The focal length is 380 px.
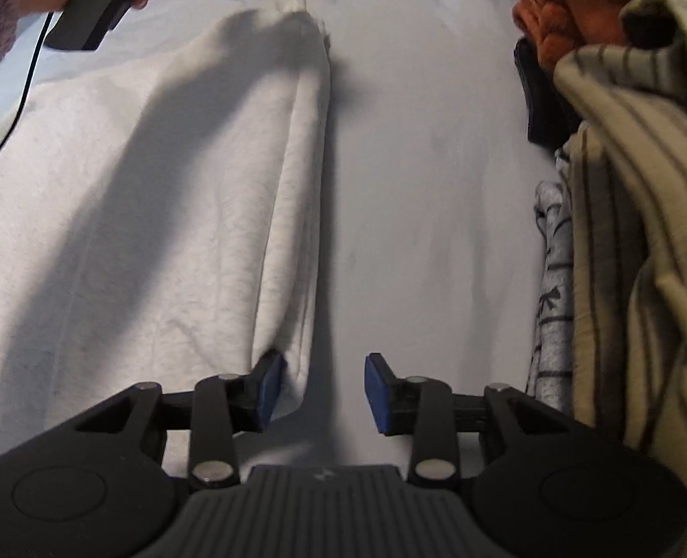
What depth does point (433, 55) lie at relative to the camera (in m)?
0.280

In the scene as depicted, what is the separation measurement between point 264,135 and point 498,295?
169mm

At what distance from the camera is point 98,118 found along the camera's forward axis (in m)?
0.301

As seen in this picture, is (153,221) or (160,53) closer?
(153,221)

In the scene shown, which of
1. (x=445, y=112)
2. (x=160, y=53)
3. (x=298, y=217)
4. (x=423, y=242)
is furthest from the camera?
(x=160, y=53)

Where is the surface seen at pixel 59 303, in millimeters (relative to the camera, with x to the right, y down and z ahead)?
(-204, 19, 216)

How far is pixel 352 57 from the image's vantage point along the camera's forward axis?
0.942 ft

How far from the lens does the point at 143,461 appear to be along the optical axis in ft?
0.179

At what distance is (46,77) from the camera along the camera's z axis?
0.390m

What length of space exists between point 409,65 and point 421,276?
19.2cm

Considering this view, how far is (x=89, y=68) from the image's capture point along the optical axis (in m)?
0.362

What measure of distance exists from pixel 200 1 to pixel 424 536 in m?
0.586

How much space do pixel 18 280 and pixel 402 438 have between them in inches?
12.41

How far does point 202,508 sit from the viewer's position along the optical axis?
0.046 meters

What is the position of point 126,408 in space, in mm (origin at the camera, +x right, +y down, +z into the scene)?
(-53, 32, 78)

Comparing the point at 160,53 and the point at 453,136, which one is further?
the point at 160,53

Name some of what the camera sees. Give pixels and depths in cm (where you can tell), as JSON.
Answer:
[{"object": "striped garment", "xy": [644, 213]}, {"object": "folded white garment", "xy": [140, 213], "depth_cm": 20.6}, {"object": "pale sheet", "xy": [423, 173], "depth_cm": 22.7}]

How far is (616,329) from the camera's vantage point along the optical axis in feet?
0.306
